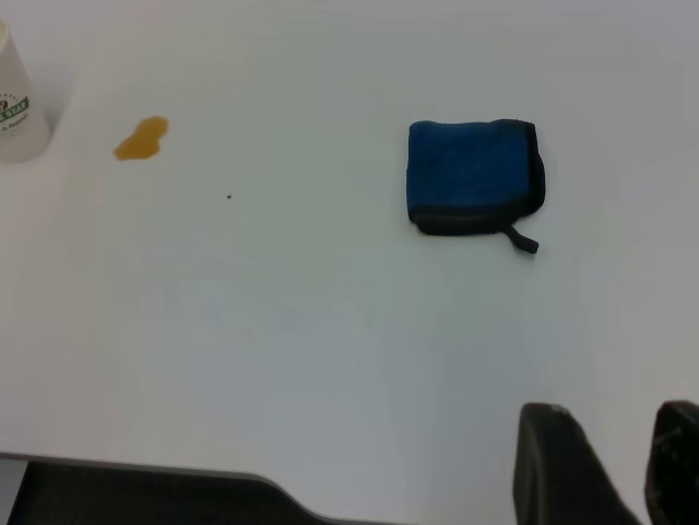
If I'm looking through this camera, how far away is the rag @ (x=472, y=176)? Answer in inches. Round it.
23 in
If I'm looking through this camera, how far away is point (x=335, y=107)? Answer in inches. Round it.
25 in
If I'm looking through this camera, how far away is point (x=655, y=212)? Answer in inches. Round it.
22 in
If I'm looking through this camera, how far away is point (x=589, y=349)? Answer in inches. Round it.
20 in
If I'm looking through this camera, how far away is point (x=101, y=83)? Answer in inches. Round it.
27 in
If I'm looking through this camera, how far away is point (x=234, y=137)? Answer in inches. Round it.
25 in
